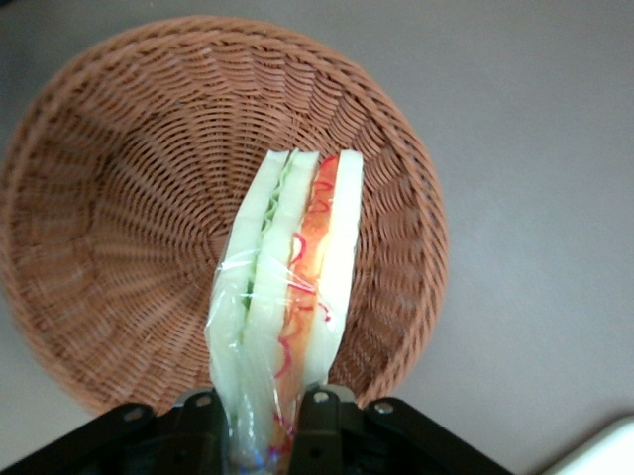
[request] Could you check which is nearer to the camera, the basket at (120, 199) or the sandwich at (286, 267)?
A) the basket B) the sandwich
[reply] B) the sandwich
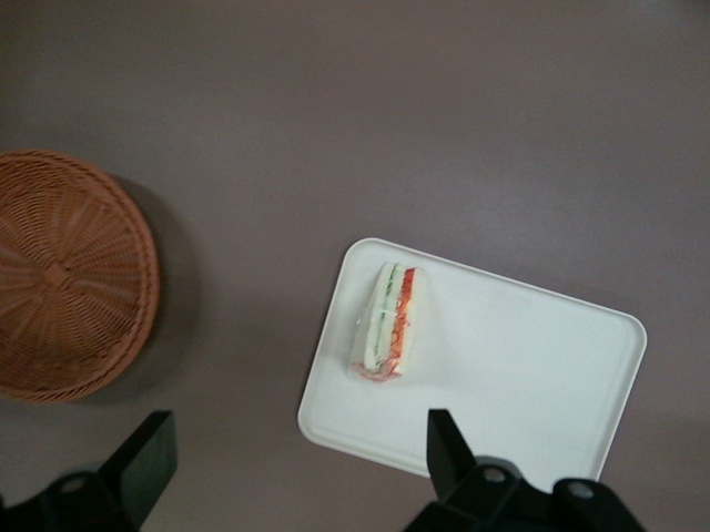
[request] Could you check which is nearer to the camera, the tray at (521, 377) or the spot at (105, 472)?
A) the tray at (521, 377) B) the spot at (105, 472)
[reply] B) the spot at (105, 472)
